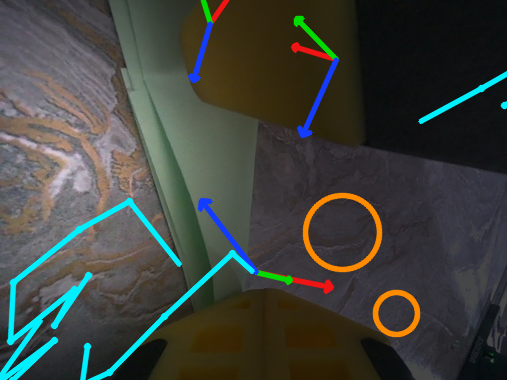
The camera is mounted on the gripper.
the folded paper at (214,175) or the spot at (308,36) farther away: the folded paper at (214,175)
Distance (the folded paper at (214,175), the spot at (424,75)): 56 mm
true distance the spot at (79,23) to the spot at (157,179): 36 mm
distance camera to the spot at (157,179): 75 mm
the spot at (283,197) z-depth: 108 mm
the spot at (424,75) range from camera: 41 mm
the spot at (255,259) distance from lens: 101 mm
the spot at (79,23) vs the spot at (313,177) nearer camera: the spot at (79,23)
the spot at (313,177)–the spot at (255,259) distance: 39 mm
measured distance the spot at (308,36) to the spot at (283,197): 70 mm
